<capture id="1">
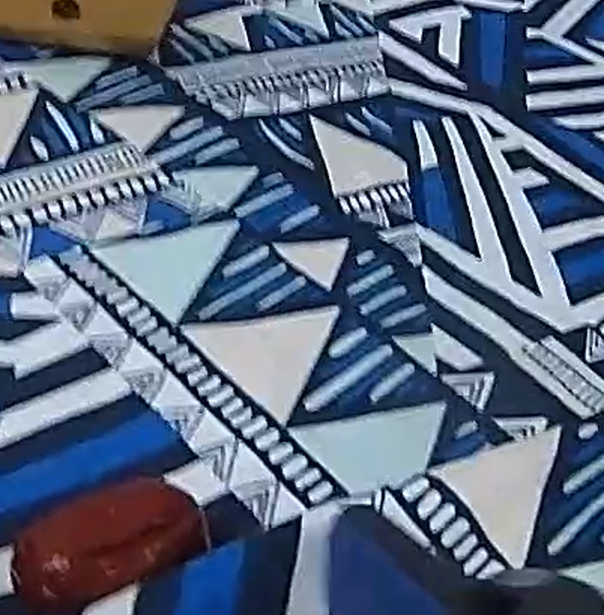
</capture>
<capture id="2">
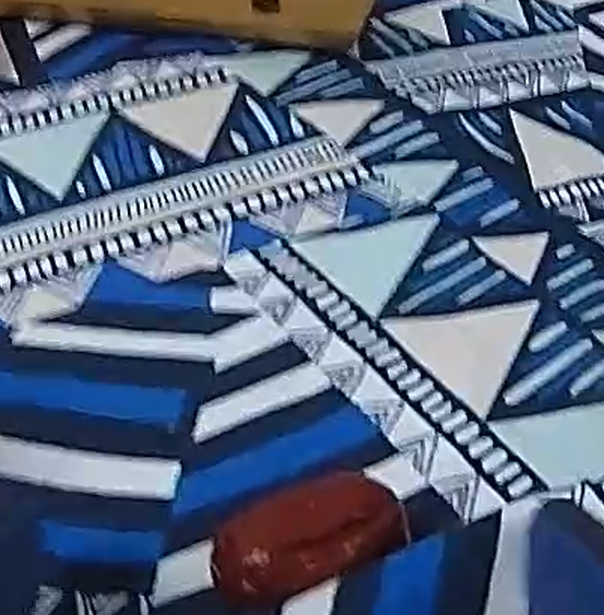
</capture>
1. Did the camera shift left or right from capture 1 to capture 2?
left
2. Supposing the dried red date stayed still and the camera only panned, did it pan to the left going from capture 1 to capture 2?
yes
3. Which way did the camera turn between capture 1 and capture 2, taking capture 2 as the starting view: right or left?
right
